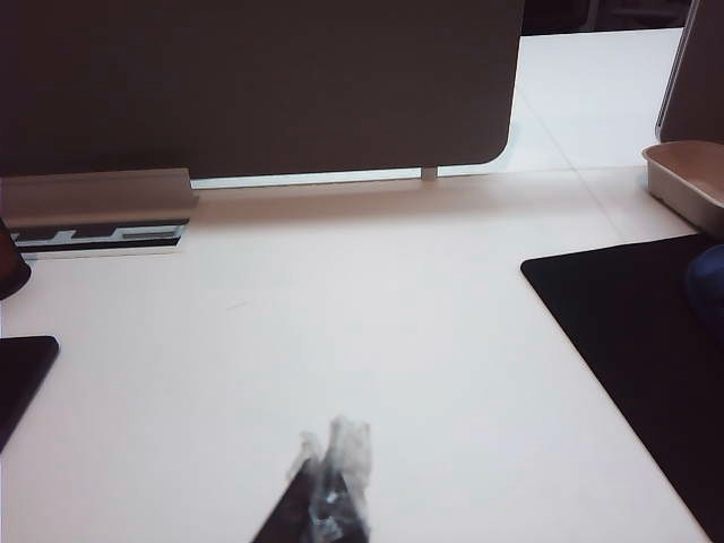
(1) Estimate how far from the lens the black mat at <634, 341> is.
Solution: around 45.5 centimeters
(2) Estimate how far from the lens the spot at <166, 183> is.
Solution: around 67.0 centimeters
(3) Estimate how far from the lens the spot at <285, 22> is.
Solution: around 58.1 centimeters
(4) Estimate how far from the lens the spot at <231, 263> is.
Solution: around 58.8 centimeters
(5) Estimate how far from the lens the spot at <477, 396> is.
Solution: around 41.8 centimeters
